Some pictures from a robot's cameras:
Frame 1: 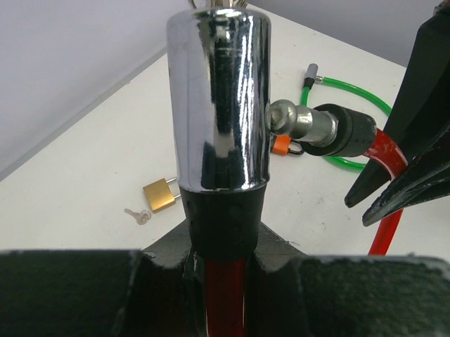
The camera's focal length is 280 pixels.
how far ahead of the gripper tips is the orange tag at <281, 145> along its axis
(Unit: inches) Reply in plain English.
In the gripper's forward direction, the gap from the tips to the orange tag at <281, 145> measures 10.5in.

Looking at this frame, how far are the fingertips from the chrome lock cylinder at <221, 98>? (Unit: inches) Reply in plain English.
Right now, the chrome lock cylinder at <221, 98> is 3.7in from the gripper tips.

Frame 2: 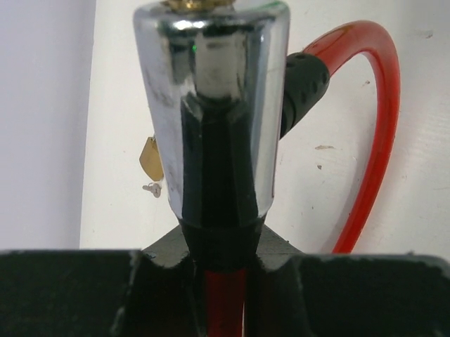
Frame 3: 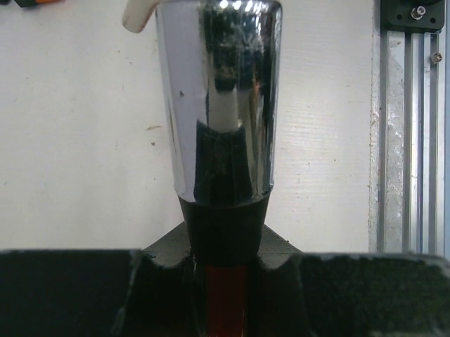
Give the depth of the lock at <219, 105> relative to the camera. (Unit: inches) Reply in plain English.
The lock at <219, 105> appears at a camera distance of 2.2in.

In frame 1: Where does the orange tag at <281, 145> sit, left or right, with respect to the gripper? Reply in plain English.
To reach the orange tag at <281, 145>, the hand has to go right.

